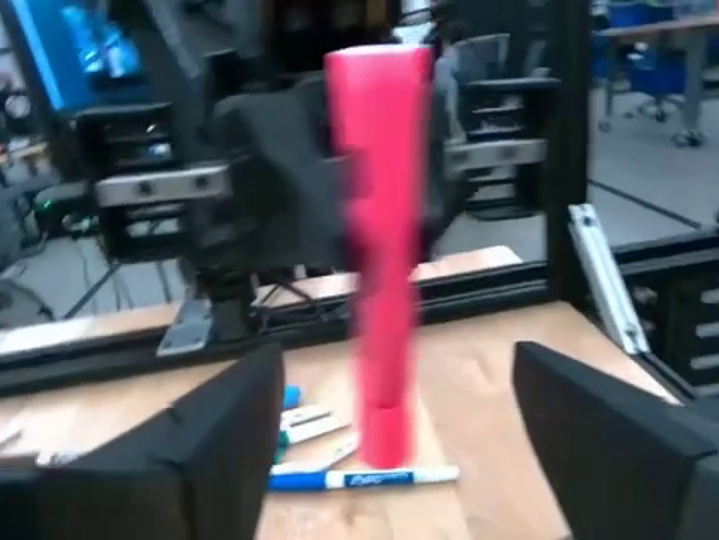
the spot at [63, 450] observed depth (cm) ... 41.3
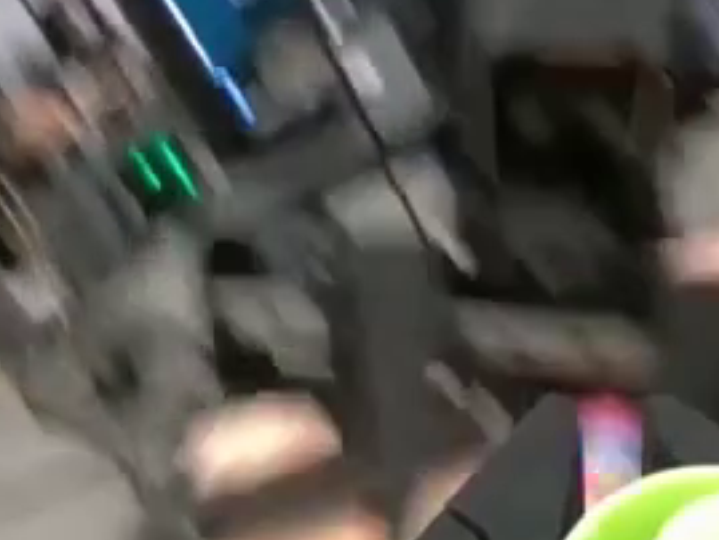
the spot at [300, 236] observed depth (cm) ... 22.0
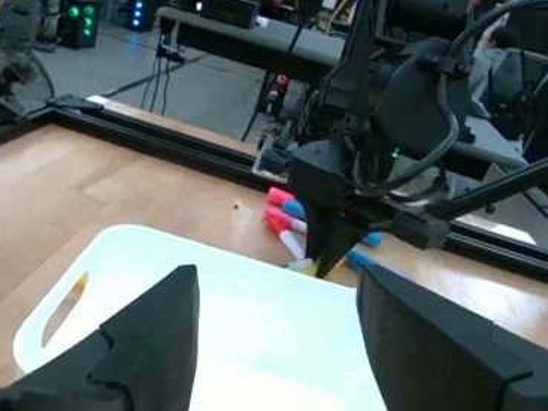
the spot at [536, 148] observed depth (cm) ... 361.1
